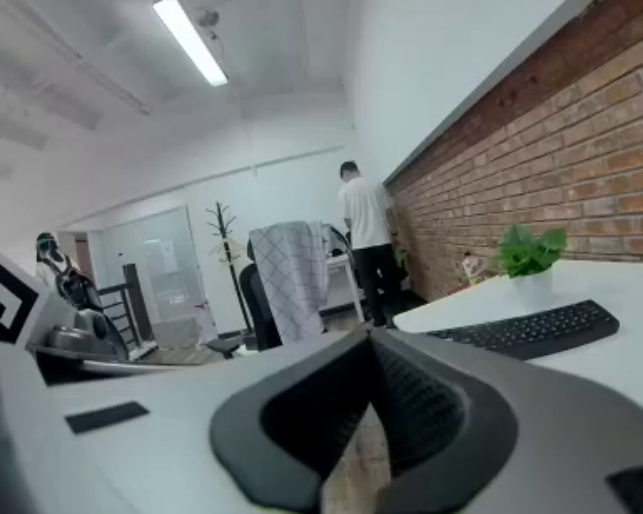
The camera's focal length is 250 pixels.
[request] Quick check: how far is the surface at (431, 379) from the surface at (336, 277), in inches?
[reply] 129.2 inches
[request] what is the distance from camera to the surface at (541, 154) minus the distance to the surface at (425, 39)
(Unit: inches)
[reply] -8.8 inches
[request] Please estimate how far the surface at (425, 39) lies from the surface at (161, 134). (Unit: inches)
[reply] 145.5 inches
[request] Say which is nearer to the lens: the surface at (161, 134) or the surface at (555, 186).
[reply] the surface at (555, 186)
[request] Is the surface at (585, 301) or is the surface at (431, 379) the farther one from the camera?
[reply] the surface at (585, 301)
